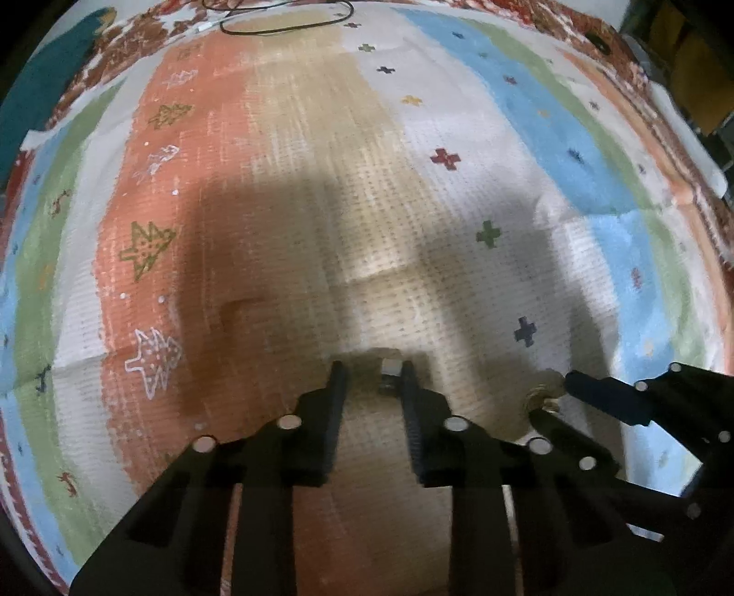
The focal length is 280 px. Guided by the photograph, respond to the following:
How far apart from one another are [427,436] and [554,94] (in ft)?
1.23

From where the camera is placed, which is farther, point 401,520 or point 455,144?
point 455,144

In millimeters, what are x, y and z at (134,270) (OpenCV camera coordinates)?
(-137, -19, 119)

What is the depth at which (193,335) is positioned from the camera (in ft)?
0.38

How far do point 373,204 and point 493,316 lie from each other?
0.281ft

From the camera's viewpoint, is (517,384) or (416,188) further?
(416,188)

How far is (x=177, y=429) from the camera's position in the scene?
10.3cm

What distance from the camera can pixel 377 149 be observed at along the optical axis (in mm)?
154

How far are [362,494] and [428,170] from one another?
0.18m

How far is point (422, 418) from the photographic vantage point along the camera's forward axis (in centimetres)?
8.4

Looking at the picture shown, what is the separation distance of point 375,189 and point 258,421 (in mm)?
132

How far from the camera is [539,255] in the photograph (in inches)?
5.66

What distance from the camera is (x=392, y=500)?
0.11 meters

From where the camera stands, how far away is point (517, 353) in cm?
13.1

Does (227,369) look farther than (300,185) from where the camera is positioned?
No

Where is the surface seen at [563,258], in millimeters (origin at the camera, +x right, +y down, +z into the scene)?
(118, -27, 143)

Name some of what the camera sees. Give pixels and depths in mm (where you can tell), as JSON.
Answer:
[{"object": "striped patterned cloth", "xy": [320, 193], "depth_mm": 143}, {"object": "black cord", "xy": [286, 30]}]

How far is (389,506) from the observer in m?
0.11
